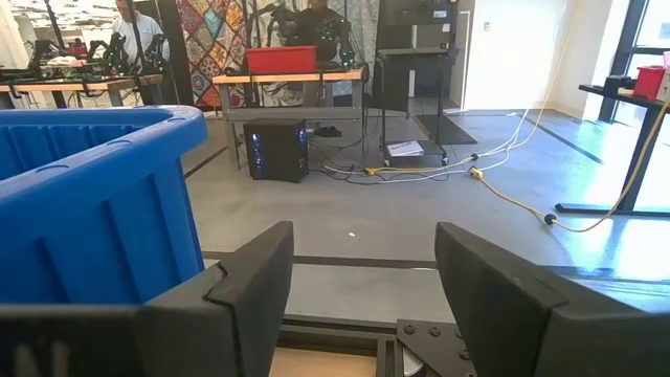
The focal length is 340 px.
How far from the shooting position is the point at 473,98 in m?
4.646

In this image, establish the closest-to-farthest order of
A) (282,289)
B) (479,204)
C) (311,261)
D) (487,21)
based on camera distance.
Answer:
(282,289) < (311,261) < (479,204) < (487,21)

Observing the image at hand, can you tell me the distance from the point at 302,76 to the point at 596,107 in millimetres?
3842

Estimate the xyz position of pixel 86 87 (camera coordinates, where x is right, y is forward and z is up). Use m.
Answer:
(-2.121, 2.871, 0.853)

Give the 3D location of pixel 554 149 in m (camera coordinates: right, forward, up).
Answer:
(2.185, 3.331, 0.376)

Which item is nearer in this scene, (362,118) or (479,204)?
(479,204)

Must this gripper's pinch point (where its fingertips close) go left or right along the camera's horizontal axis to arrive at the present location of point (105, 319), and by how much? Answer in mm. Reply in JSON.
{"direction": "left", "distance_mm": 33}

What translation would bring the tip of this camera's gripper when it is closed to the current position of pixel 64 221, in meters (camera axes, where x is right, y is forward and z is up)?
(-0.110, 0.015, 0.006)

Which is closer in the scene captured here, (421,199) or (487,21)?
(421,199)

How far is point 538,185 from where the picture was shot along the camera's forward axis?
2.599 metres

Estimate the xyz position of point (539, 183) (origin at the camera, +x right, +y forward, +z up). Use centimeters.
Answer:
(160.0, 261.7, 2.6)

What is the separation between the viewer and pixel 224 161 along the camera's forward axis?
11.642 ft

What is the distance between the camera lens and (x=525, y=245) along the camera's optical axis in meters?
1.905

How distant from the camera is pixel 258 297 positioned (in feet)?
0.224

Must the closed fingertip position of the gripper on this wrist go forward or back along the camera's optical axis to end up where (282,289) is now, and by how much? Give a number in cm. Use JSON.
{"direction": "back", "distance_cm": 2.1}

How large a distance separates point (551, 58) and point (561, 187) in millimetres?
2647

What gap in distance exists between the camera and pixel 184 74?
18.977 ft

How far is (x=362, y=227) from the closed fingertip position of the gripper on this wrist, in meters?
2.092

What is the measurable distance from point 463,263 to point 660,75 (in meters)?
2.154

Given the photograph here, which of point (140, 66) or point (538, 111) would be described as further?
point (538, 111)

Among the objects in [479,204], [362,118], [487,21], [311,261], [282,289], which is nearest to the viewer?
[282,289]

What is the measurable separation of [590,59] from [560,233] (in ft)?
11.089

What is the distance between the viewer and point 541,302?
2.43 inches

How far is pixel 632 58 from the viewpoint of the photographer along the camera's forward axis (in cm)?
404.3

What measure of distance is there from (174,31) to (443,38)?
456.2 cm

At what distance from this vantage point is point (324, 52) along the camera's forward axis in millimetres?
3049

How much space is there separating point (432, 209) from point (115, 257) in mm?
2348
